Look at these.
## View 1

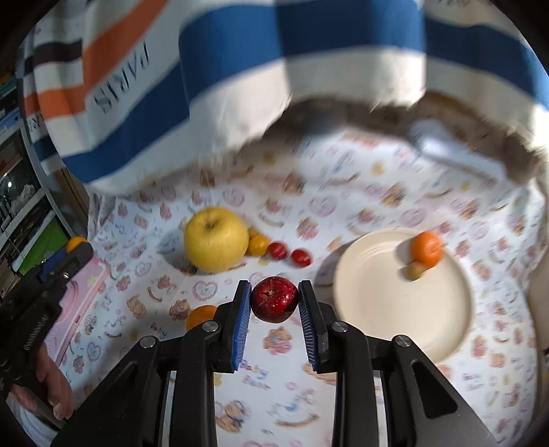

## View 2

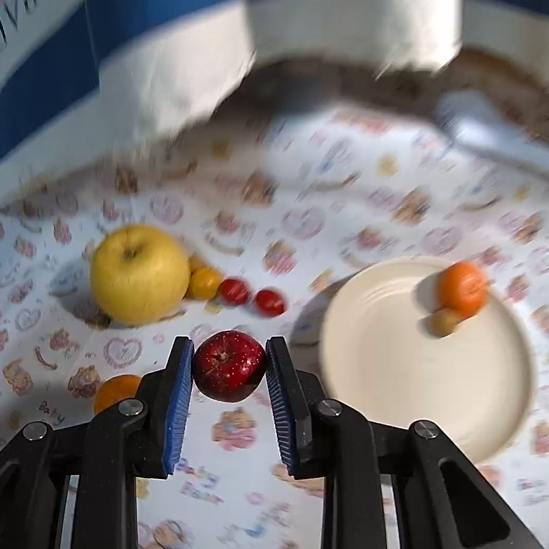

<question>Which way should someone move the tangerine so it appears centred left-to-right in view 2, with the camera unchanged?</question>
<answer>left</answer>
